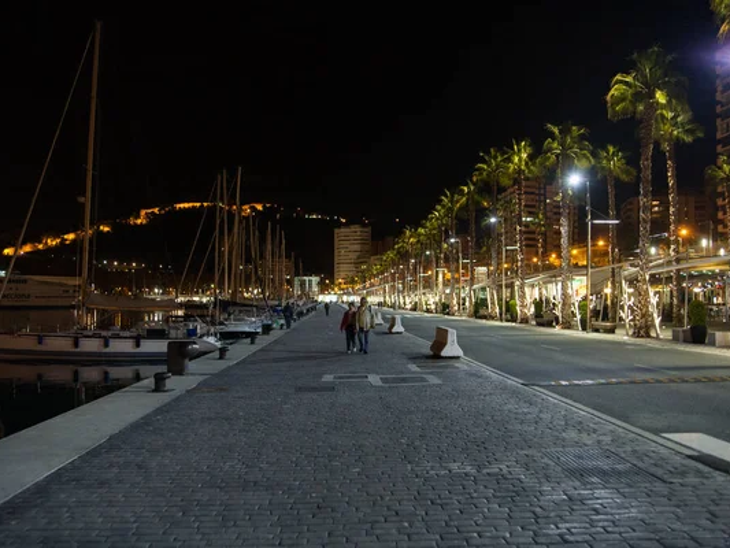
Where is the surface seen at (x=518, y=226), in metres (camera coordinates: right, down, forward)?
(12.39, -3.81, 52.58)

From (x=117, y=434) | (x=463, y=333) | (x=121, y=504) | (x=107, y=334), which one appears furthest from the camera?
(x=463, y=333)

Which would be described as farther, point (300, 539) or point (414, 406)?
point (414, 406)

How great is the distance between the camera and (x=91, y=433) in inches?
369

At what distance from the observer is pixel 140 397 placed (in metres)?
12.9

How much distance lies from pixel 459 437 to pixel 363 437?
52.2 inches

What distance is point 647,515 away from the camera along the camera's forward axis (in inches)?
224

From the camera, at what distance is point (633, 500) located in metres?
6.12

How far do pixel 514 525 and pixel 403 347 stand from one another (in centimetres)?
2123

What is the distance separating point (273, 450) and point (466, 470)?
255 centimetres

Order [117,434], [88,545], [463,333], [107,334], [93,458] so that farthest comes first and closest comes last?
[463,333] → [107,334] → [117,434] → [93,458] → [88,545]

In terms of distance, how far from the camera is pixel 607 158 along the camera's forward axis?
49.1 metres

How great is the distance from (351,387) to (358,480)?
7669mm

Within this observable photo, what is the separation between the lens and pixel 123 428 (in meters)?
9.85

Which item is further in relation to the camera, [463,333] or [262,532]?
[463,333]

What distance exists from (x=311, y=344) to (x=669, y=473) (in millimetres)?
22292

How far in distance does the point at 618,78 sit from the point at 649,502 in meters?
32.8

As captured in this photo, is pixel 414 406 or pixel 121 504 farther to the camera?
pixel 414 406

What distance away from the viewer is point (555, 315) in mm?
45310

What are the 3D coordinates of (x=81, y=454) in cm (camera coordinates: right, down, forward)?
(-357, 227, 811)

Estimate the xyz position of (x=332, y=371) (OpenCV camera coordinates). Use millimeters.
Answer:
(-895, 2664, 17613)

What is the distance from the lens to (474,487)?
6600 mm

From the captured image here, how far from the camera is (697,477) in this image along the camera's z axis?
686 centimetres
